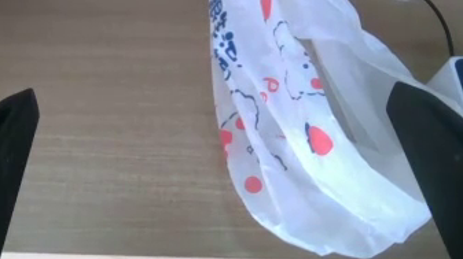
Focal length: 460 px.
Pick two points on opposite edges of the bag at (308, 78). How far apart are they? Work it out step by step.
Real size: about 21.0 cm
Edges: (213, 84), (408, 73)
Size in pixels = sqrt((408 - 213)^2 + (84 - 73)^2) = 195 px
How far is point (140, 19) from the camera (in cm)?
60.3
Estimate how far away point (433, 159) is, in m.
0.10
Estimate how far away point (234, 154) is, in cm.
44.6
